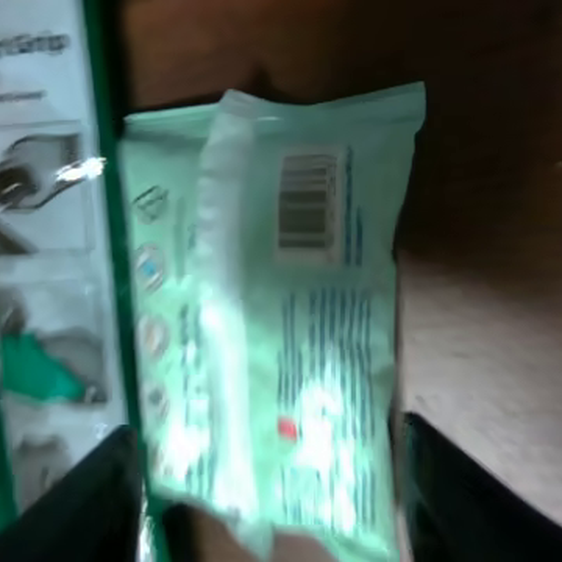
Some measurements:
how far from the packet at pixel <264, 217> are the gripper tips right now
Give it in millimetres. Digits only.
57
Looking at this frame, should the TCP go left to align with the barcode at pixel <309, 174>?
no
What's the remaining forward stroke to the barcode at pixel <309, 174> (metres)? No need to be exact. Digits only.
0.05
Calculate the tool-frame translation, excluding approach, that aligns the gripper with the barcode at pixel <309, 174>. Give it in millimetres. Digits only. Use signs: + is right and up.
(12, 44)
